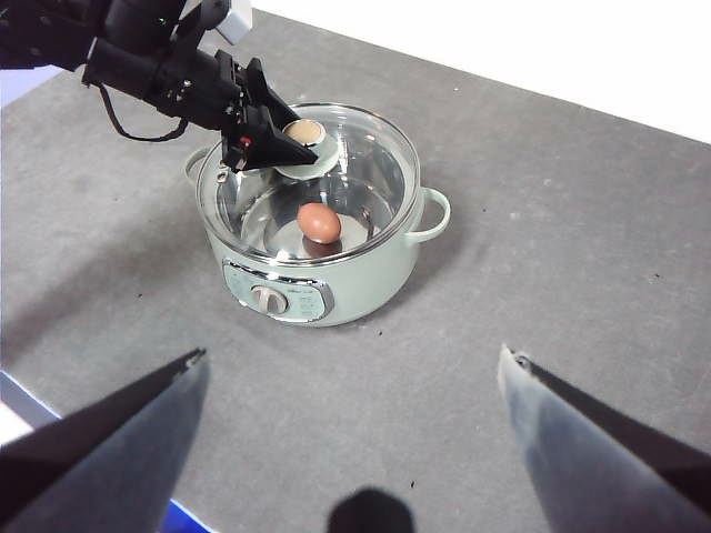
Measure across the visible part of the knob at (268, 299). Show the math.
True size ≈ 3.4 cm
Endpoints: (254, 299), (287, 299)
Size in the image = 287 − 254 = 33 px
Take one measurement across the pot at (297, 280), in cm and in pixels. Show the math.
True size ≈ 23.3 cm
Endpoints: (218, 262), (418, 169)
Size in the image = √((418 − 218)² + (262 − 169)²) = 221 px
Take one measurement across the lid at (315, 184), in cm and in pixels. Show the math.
True size ≈ 23.5 cm
Endpoints: (198, 184), (418, 184)
Size in the image = 418 − 198 = 220 px
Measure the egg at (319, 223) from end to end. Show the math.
True size ≈ 4.8 cm
Endpoints: (298, 223), (340, 223)
Size in the image = 340 − 298 = 42 px
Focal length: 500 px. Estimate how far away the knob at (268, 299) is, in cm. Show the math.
Distance = focal length × true size ÷ size in the image = 500 × 3.4 ÷ 33 = 51.5 cm
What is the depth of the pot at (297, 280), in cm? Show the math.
Distance = focal length × true size ÷ size in the image = 500 × 23.3 ÷ 221 = 52.7 cm
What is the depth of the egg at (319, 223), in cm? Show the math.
Distance = focal length × true size ÷ size in the image = 500 × 4.8 ÷ 42 = 57.1 cm
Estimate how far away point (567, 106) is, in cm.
80.4
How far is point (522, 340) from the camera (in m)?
0.567
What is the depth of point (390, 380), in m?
0.542
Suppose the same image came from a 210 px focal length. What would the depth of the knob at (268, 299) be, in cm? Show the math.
Distance = focal length × true size ÷ size in the image = 210 × 3.4 ÷ 33 = 21.6 cm
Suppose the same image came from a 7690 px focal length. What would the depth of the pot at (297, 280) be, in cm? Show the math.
Distance = focal length × true size ÷ size in the image = 7690 × 23.3 ÷ 221 = 810.8 cm
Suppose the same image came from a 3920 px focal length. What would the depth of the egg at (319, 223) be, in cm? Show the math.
Distance = focal length × true size ÷ size in the image = 3920 × 4.8 ÷ 42 = 448.0 cm
